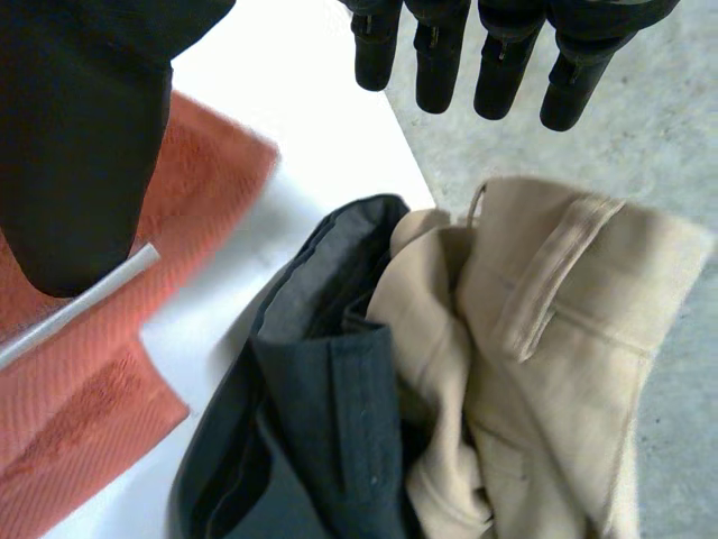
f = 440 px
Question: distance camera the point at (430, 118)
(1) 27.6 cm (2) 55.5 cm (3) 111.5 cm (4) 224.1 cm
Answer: (2) 55.5 cm

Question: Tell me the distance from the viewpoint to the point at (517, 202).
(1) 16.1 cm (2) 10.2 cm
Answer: (1) 16.1 cm

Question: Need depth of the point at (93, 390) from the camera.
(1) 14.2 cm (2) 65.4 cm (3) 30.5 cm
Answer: (1) 14.2 cm

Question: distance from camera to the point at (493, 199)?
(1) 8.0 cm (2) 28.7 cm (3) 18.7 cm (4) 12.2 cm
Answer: (3) 18.7 cm

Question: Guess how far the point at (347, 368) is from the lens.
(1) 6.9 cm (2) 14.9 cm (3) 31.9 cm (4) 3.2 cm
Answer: (2) 14.9 cm

